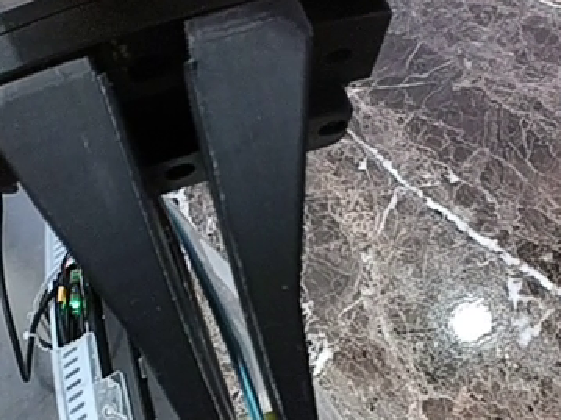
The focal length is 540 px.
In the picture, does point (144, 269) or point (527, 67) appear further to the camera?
point (527, 67)

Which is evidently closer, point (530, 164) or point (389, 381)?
point (389, 381)

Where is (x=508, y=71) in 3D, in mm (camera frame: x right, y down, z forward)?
(179, -114, 391)

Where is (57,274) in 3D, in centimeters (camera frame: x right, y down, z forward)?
(-21.6, 5.8, 48.4)

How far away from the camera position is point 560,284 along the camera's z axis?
0.28m

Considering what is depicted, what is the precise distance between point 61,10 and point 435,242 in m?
0.29

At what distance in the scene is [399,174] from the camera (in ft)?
1.23

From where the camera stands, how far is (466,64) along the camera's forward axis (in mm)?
414

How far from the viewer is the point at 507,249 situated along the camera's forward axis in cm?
30.4

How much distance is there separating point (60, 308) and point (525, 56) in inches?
17.89

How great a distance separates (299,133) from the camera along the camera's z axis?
79 mm

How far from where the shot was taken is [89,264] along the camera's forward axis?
0.250ft

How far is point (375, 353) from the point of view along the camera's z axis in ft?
0.99

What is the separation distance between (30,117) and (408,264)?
0.936 feet

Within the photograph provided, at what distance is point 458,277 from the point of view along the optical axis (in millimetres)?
309

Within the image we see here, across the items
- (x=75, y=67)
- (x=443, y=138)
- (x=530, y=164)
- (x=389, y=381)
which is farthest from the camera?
(x=443, y=138)

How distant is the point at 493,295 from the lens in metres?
0.29

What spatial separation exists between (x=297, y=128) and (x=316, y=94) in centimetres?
5.1

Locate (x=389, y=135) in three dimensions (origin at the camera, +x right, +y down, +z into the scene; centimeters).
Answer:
(8.3, -5.8, 40.3)

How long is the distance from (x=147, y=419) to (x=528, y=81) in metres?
0.37

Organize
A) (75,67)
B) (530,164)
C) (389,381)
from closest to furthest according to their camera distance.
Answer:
(75,67), (389,381), (530,164)
